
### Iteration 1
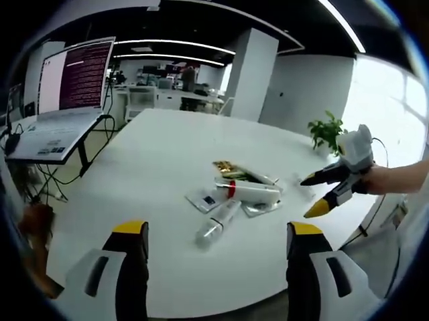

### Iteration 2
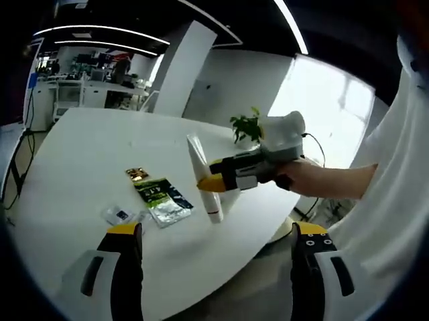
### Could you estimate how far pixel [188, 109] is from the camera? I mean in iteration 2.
Somewhere near 149.3 in.

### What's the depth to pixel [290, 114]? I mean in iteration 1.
It's 112.5 in away.

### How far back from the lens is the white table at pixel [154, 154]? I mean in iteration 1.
Estimated at 17.2 in.

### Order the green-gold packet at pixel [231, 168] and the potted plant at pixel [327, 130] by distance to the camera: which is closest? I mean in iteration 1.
The green-gold packet is nearer.

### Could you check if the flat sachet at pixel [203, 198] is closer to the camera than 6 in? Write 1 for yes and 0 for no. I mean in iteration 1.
0

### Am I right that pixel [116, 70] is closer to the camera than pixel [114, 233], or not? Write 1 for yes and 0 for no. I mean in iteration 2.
0

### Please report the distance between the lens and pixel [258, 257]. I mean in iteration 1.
Roughly 8.1 in.

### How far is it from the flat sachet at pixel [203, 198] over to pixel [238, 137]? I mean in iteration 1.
20.2 in

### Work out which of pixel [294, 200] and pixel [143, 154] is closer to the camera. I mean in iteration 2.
Pixel [143, 154], it seems.

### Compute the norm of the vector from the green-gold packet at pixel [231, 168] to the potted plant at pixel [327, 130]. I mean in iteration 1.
I'd say 34.9 in.

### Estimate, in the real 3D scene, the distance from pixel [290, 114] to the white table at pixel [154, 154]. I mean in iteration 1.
approx 128.0 in

